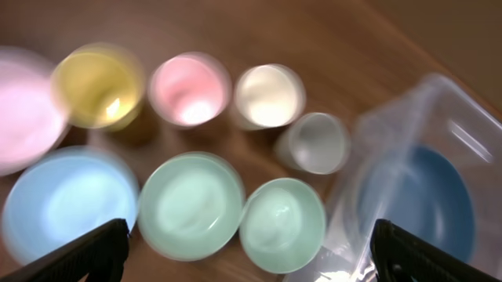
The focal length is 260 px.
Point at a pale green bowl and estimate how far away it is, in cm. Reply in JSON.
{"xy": [192, 193], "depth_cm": 34.2}
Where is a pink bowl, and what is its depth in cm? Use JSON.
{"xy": [189, 83], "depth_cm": 33.0}
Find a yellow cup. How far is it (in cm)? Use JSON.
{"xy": [98, 81], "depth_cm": 30.2}
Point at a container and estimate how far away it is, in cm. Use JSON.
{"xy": [434, 120], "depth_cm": 37.5}
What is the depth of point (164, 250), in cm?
30.4
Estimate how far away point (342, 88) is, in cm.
43.7
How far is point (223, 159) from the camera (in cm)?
36.1
